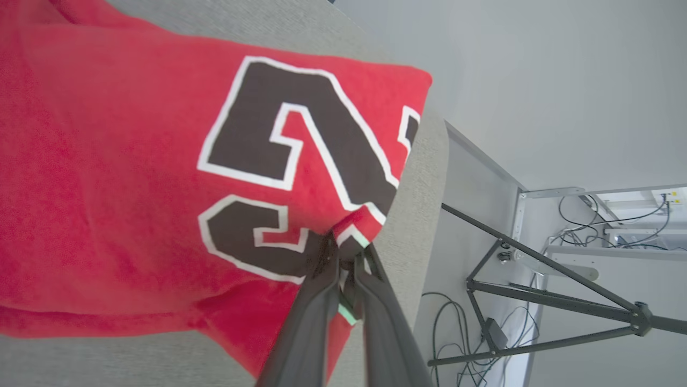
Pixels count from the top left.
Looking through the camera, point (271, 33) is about 21.8cm away.
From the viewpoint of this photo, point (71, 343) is 13.9cm away.
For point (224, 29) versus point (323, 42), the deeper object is point (323, 42).
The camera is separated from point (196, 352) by 17.2cm.
